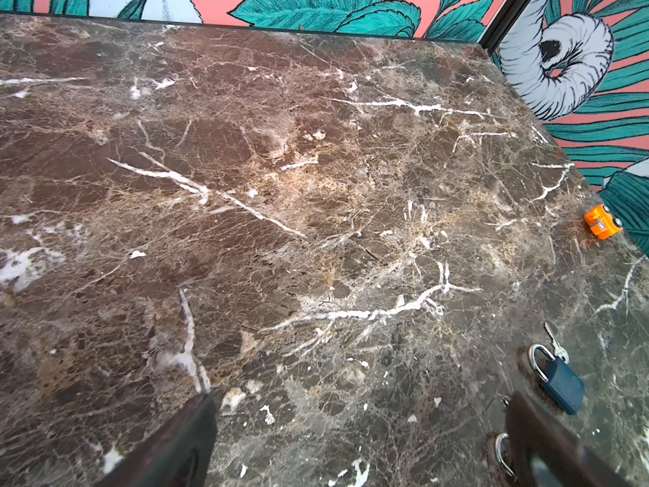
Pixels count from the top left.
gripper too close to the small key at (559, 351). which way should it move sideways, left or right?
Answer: Left.
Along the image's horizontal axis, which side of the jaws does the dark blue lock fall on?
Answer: Right.
